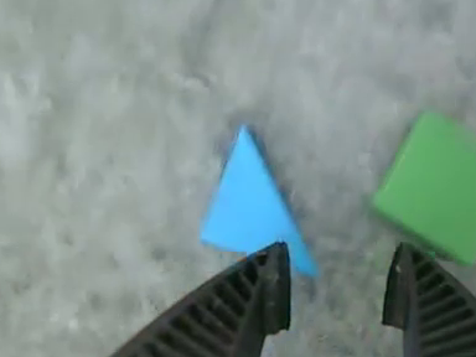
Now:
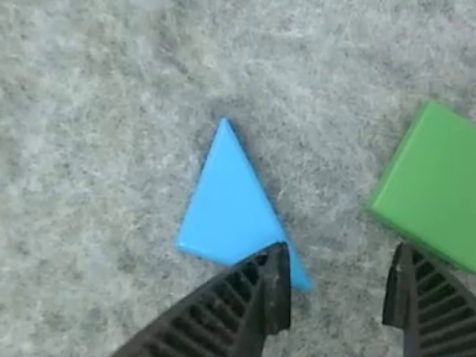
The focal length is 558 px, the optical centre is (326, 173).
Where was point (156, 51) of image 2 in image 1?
[182, 67]
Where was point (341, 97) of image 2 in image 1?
[347, 107]
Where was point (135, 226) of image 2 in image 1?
[163, 221]
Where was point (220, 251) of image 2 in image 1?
[235, 244]
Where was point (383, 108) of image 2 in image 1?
[386, 116]
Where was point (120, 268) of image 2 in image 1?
[152, 258]
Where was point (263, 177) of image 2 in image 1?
[278, 178]
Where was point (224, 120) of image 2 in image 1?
[243, 128]
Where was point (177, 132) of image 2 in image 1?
[200, 139]
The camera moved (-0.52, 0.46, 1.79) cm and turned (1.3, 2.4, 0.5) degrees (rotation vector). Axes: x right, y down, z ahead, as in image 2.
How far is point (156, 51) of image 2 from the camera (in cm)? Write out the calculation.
Match in image 1: (182, 67)
Lens distortion: small
Without the rotation = (182, 67) rotated by (-1.3, -2.4, -0.5) degrees = (157, 80)
Disparity in y = 80 - 51 = 29 px
Pixels from centre = 80 - 173 = -93 px
Depth = (focal length · move down - pixels from centre · move ahead) / disparity = (558 · 0.46 - (-93) · 1.79) / 29 = (256.68 - (-166.47)) / 29 = 423.15 / 29 = 14.6 cm
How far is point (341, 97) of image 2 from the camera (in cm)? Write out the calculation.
Match in image 1: (347, 107)
Lens distortion: small
Without the rotation = (347, 107) rotated by (-1.3, -2.4, -0.5) degrees = (323, 120)
Disparity in y = 120 - 97 = 23 px
Pixels from centre = 120 - 173 = -53 px
Depth = (focal length · move down - pixels from centre · move ahead) / disparity = (558 · 0.46 - (-53) · 1.79) / 23 = (256.68 - (-94.87)) / 23 = 351.55 / 23 = 15.3 cm
